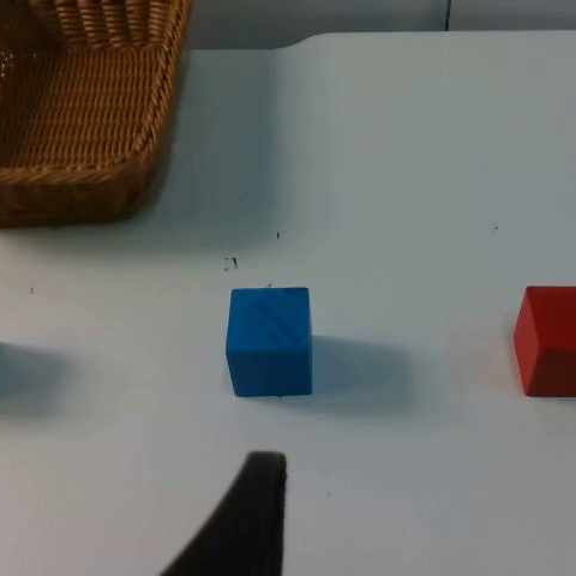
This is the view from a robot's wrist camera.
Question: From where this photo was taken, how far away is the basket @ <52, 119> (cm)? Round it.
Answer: That's 66 cm.

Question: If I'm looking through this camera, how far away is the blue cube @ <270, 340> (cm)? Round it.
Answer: Looks like 43 cm.

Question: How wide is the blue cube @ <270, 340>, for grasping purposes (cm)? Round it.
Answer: Maybe 5 cm.

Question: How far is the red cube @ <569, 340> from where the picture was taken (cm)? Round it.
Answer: Approximately 42 cm.

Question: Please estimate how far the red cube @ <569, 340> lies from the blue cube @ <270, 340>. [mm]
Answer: I'd say 172 mm.

